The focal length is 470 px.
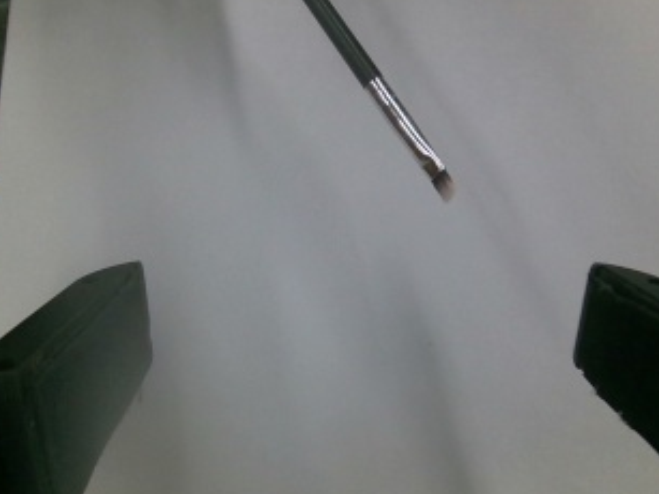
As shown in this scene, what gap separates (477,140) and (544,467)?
131mm

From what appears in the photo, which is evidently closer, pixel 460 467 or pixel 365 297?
pixel 460 467

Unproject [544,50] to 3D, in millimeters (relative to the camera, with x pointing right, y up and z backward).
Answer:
(101, 93, -221)

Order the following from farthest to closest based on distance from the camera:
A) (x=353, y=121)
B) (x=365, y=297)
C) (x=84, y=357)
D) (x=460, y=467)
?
1. (x=353, y=121)
2. (x=365, y=297)
3. (x=460, y=467)
4. (x=84, y=357)

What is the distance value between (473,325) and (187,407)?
11.2cm

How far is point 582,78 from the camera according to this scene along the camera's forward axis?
215mm

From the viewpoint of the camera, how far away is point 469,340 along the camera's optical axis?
0.177m

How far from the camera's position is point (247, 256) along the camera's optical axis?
0.191 m

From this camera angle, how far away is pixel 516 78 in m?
0.216

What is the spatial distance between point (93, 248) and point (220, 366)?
7.6cm

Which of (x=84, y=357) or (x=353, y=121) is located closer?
(x=84, y=357)

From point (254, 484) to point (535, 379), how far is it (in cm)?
10.8

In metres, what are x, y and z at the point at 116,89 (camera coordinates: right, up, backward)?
(-0.103, 0.076, -0.223)

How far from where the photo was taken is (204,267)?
0.191 m

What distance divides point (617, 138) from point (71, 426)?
22.5cm

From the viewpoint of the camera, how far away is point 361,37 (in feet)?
0.747

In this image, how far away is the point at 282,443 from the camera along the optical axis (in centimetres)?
16.7

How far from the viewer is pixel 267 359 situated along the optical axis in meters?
0.177

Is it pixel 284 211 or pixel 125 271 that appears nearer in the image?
pixel 125 271

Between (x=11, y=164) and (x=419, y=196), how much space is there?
0.185 metres

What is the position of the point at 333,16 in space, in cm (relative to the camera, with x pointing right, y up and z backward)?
(0.2, 11.2, -22.6)

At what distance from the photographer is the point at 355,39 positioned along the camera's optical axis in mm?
224

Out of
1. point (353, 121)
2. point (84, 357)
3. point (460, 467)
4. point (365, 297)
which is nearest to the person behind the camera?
point (84, 357)
